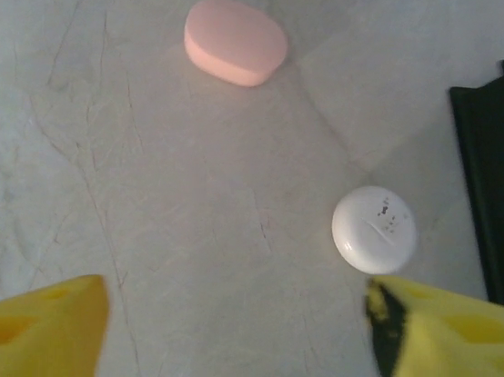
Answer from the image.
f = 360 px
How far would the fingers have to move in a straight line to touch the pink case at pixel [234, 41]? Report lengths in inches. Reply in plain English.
Estimated at 5.7 in.
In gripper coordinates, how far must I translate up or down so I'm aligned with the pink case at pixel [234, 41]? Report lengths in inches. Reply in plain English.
It's 1.7 in up.
